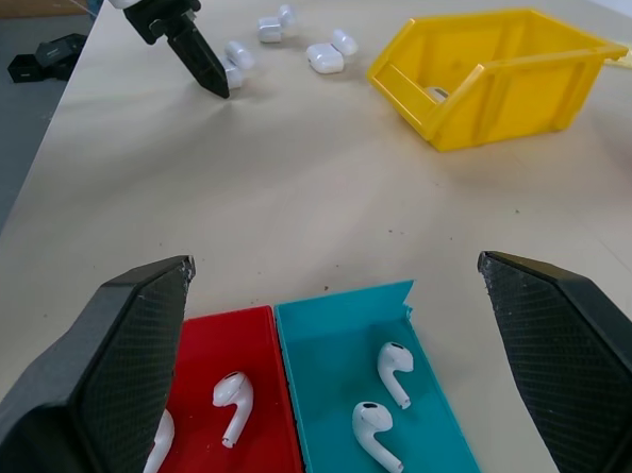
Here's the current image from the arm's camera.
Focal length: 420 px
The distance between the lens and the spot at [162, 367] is eight centimetres.
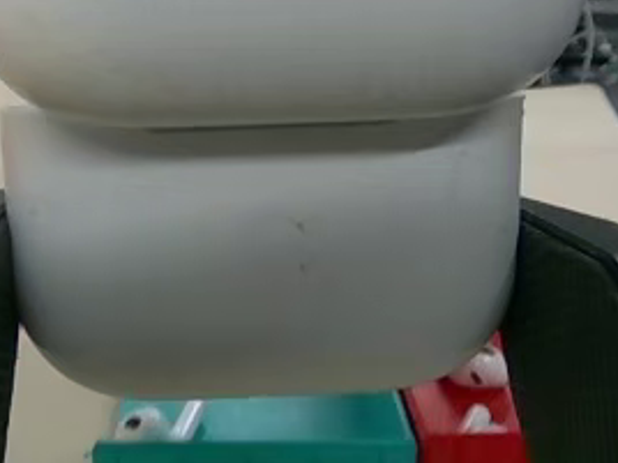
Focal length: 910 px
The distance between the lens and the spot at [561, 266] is nine centimetres.
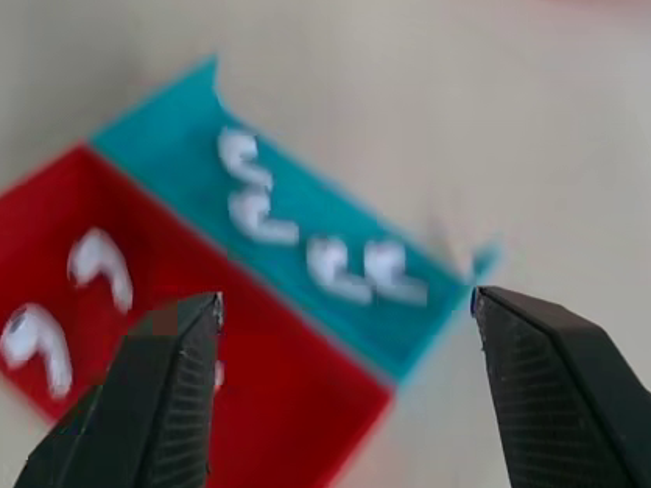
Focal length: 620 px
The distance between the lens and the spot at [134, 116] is twenty-five centimetres.
